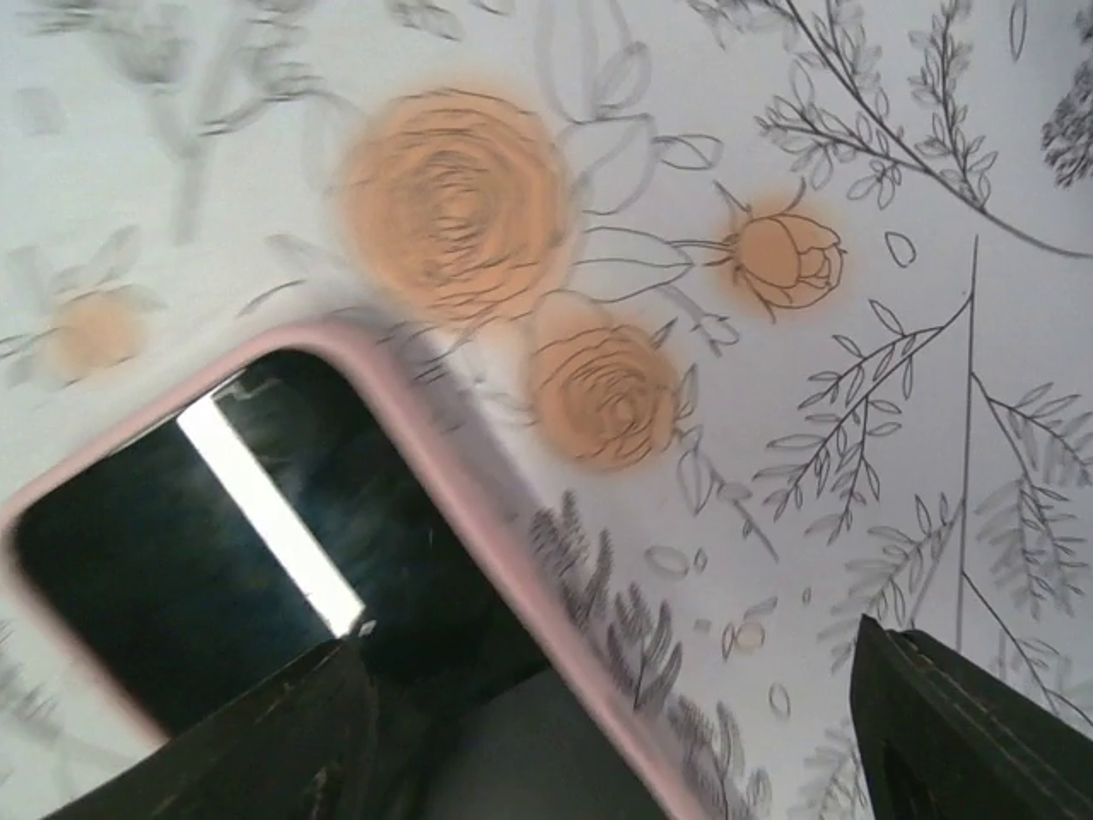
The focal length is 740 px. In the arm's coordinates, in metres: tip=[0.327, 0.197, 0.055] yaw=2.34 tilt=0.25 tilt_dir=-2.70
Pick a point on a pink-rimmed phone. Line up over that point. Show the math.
Pink-rimmed phone: at (275, 513)
Going straight down, the gripper lands at: (611, 546)
Offset right in the image: about -0.060 m
Offset up in the image: about 0.010 m
Image right, in the arm's axes = (cos(yaw), sin(yaw)) = (cos(2.34), sin(2.34)) = (-0.696, 0.718)
Image up, in the arm's axes = (-sin(yaw), cos(yaw)) = (-0.718, -0.696)
Move = offset right * image right + offset up * image up = -0.060 * (-0.696, 0.718) + 0.010 * (-0.718, -0.696) = (0.035, -0.050) m
New position = tip + move = (0.327, 0.197) + (0.035, -0.050) = (0.362, 0.147) m
Distance to move = sqrt(0.035^2 + (-0.050)^2) = 0.061 m
Lined up to begin with (within 0.02 m)? 0.061 >= 0.02, so no
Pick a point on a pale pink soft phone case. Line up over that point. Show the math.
Pale pink soft phone case: at (335, 340)
Going straight down, the gripper lands at: (611, 546)
Offset right in the image: about -0.047 m
Offset up in the image: about 0.040 m
Image right, in the arm's axes = (cos(yaw), sin(yaw)) = (cos(2.34), sin(2.34)) = (-0.696, 0.718)
Image up, in the arm's axes = (-sin(yaw), cos(yaw)) = (-0.718, -0.696)
Move = offset right * image right + offset up * image up = -0.047 * (-0.696, 0.718) + 0.040 * (-0.718, -0.696) = (0.004, -0.062) m
New position = tip + move = (0.327, 0.197) + (0.004, -0.062) = (0.331, 0.135) m
Distance to move = sqrt(0.004^2 + (-0.062)^2) = 0.062 m
Lined up to begin with (within 0.02 m)? 0.062 >= 0.02, so no
